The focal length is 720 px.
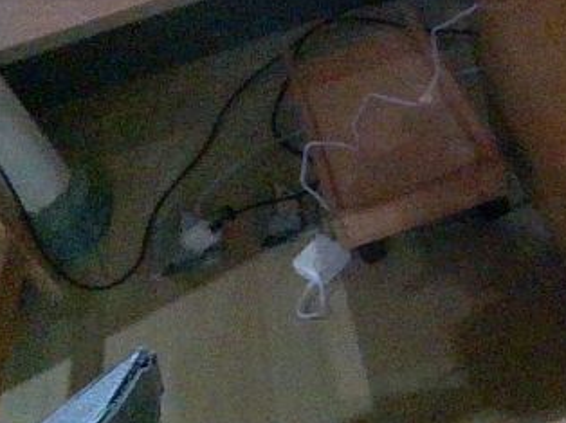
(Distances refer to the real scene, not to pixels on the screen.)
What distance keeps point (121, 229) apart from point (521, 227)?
0.658m

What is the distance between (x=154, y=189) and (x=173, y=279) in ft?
0.776

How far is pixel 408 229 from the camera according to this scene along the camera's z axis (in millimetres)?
1021

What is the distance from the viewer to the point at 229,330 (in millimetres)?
1021

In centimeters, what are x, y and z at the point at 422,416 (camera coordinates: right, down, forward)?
(16.7, 24.5, 84.0)

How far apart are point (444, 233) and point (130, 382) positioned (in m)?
0.967

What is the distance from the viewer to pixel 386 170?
42.30 inches

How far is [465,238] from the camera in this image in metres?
1.006

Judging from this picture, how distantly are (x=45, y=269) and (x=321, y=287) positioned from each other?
0.427 meters

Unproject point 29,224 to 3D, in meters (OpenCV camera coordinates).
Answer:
(-0.380, 0.019, 1.157)

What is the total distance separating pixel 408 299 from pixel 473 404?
182 millimetres

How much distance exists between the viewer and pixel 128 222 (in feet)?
4.120

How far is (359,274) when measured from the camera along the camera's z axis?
1021 mm

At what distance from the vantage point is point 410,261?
100.9 centimetres

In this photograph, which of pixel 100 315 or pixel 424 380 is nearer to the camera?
pixel 424 380

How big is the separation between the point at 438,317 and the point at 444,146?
28.4cm

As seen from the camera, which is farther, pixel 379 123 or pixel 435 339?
pixel 379 123

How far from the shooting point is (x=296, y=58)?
142.1 cm

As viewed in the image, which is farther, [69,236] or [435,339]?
[69,236]

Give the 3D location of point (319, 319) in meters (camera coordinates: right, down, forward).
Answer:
(0.052, 0.148, 0.985)

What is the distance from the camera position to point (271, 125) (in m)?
1.355
